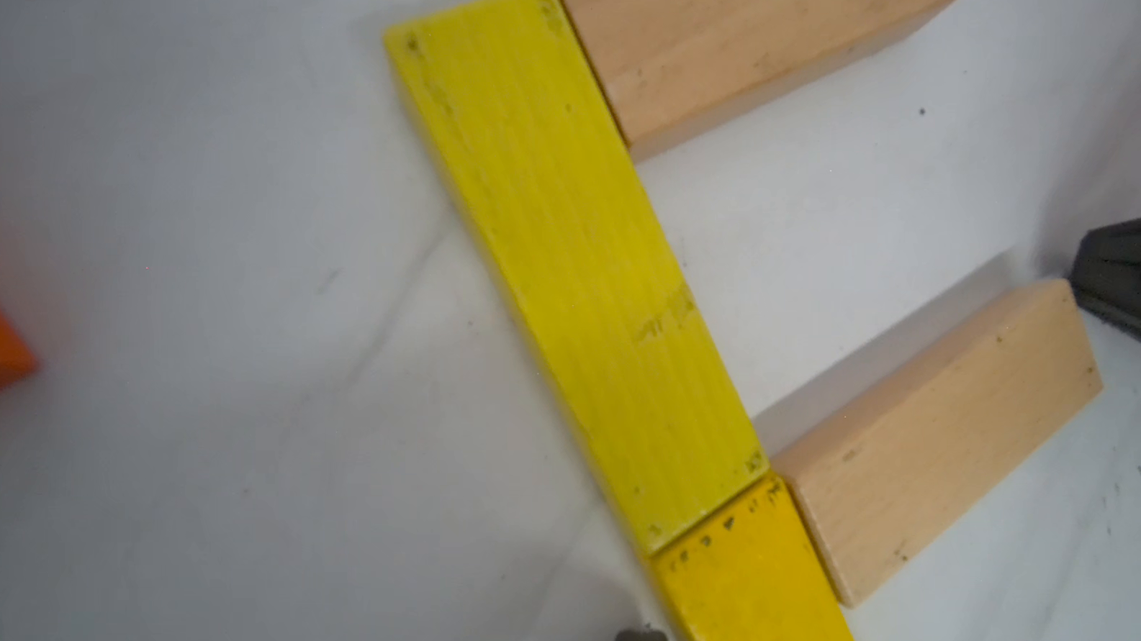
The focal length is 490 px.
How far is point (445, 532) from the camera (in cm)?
8.5
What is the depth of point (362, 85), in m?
0.08
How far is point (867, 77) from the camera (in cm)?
11.1
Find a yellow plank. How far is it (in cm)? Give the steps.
Position in the image: (496, 79)
Edges: (508, 296), (659, 227)
Span in the image = √((659 - 508)² + (296 - 227)²) = 166 px
True span ≈ 2.7 cm
Depth = focal length · true span / span in the image = 490 · 2.7 / 166 = 8.0 cm
